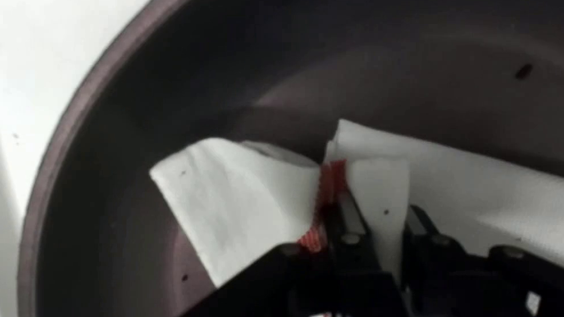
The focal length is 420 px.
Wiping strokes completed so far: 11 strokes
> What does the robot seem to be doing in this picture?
It seems to be wiping the inside of a dark, round pan with a white cloth or paper.
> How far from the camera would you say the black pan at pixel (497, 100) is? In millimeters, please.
176mm
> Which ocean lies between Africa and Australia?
The Indian Ocean
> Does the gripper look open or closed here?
Mostly closed, pinching white material
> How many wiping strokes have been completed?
11 strokes
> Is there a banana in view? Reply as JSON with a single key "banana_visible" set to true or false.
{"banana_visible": false}
